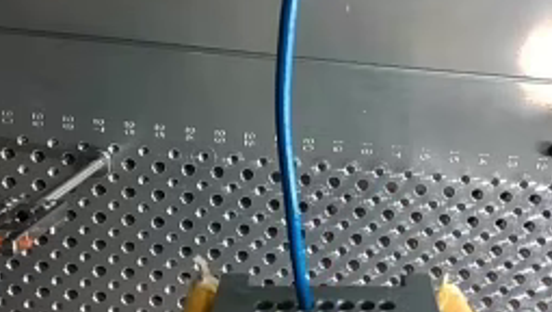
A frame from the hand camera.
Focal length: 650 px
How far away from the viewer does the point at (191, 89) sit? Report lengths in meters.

Depth: 0.437 m.

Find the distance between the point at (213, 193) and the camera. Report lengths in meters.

About 0.452 m from the camera.

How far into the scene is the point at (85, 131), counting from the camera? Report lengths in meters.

Roughly 0.447 m from the viewpoint.

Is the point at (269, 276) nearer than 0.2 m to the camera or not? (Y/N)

N.

